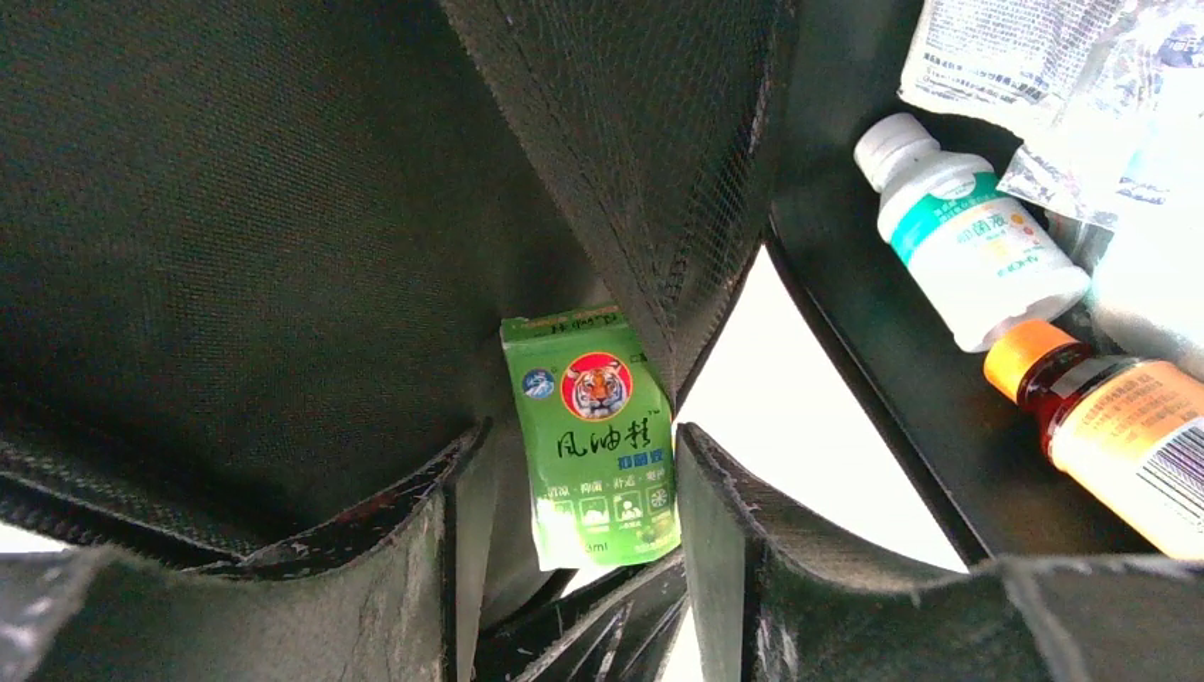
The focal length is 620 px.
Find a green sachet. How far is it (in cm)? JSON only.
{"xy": [597, 469], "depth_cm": 13.4}
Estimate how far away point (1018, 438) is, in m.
0.223
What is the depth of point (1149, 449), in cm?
17.2
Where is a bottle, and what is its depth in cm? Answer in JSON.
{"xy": [973, 249], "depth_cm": 21.8}
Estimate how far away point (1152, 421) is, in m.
0.174
